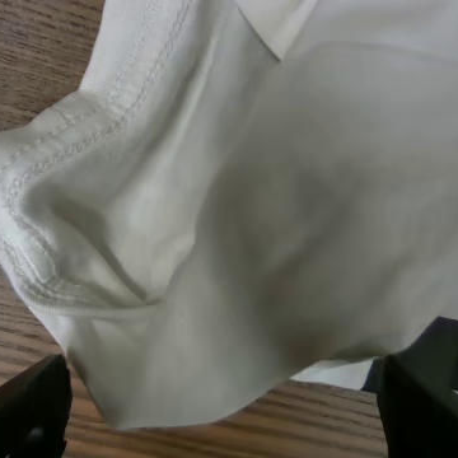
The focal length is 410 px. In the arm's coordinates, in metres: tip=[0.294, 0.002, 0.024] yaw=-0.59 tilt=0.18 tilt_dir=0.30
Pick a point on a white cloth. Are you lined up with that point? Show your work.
White cloth: pixel (255, 208)
Going straight down, the gripper lands at: (215, 317)
Offset right in the picture ~ 0.012 m
Offset up in the picture ~ 0.031 m
Picture right, in the arm's axes = (cos(yaw), sin(yaw)) = (cos(-0.59), sin(-0.59)) = (0.831, -0.556)
Picture up, in the arm's axes = (-sin(yaw), cos(yaw)) = (0.556, 0.831)
Move = offset right * picture right + offset up * picture up = 0.012 * (0.831, -0.556) + 0.031 * (0.556, 0.831) = (0.027, 0.019) m
Target = tip + move = (0.294, 0.002) + (0.027, 0.019) = (0.321, 0.021) m
Distance to move = sqrt(0.027**2 + 0.019**2) = 0.033 m
Lined up (within 0.02 m)? 0.033 >= 0.02, so no
